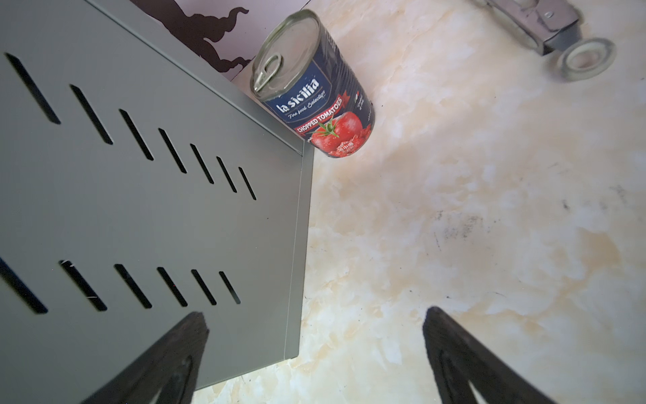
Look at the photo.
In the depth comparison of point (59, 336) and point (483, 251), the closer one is point (59, 336).
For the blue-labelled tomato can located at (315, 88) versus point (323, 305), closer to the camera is the blue-labelled tomato can located at (315, 88).
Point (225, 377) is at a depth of 154mm.
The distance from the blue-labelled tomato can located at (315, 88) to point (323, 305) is 177mm.
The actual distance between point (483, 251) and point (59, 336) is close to 234mm.
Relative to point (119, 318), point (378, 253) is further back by 81mm.
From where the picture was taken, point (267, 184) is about 210mm away.
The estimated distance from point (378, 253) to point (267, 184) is 114mm.
